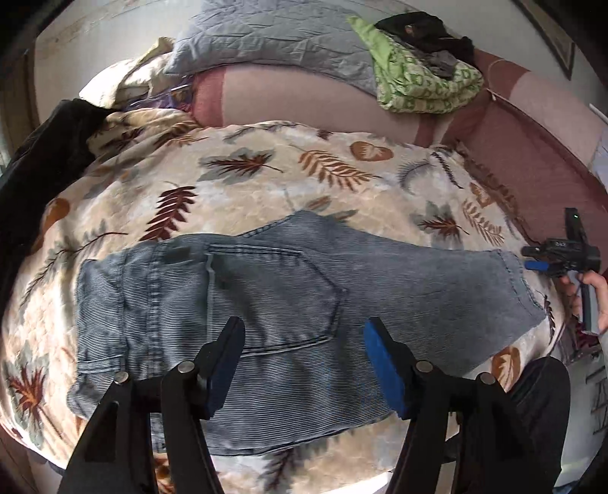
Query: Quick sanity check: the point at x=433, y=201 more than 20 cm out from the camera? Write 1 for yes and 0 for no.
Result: 1
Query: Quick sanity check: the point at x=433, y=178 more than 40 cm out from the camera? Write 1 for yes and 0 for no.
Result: 1
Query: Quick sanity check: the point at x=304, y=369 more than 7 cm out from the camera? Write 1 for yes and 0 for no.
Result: 1
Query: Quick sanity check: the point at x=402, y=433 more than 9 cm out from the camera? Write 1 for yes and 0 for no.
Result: 1
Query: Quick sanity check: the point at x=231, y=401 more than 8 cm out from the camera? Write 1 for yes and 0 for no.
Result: 1
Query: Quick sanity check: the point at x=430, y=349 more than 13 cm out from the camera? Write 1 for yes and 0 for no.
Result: 1
